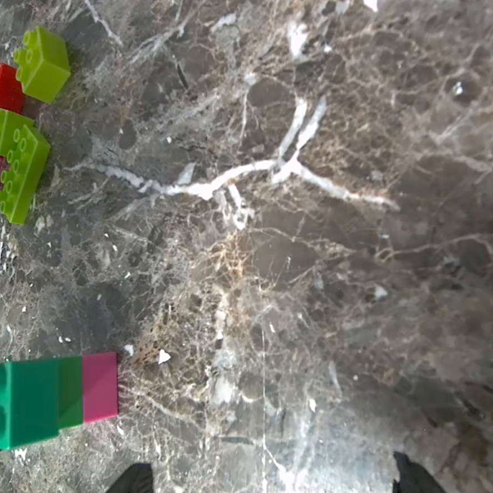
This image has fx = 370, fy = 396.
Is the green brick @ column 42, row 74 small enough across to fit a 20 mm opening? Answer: no
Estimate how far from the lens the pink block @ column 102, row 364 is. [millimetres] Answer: Close to 196 mm.
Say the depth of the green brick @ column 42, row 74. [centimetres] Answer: Roughly 25.8 cm.
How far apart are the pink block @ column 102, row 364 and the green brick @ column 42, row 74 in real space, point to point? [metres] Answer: Best guess: 0.195 m.
